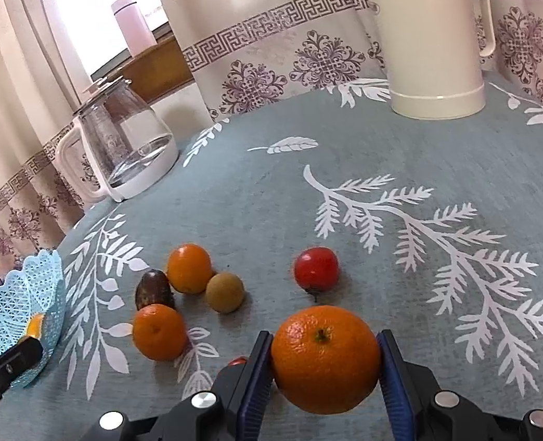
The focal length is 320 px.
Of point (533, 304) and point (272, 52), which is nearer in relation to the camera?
point (533, 304)

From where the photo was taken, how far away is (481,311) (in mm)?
138

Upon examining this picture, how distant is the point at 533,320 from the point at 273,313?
0.158 metres

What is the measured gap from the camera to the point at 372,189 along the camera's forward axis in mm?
255

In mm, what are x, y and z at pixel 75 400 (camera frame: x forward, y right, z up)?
(208, -179, -145)

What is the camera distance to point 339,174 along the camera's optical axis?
0.948 feet

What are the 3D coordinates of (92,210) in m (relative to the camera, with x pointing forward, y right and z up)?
(0.562, -0.355, 0.028)

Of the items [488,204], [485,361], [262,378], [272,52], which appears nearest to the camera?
[262,378]

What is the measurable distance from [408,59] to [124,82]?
436 mm

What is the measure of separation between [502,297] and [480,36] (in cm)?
36.0

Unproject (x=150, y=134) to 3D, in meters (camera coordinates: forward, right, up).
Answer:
(0.524, -0.216, 0.152)

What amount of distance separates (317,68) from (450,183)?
43.1 centimetres

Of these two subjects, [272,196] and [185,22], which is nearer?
[272,196]

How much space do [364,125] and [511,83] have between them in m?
0.250

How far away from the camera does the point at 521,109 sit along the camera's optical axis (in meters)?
0.267

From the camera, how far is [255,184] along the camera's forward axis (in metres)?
0.339

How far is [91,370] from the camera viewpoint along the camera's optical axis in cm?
22.9

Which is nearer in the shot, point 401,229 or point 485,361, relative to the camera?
point 485,361

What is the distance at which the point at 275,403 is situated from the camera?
0.150m

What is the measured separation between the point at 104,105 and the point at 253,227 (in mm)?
372

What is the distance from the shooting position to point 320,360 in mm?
91

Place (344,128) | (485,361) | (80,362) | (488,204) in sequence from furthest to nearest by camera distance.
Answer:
(344,128), (80,362), (488,204), (485,361)

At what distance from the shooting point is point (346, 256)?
0.211 meters
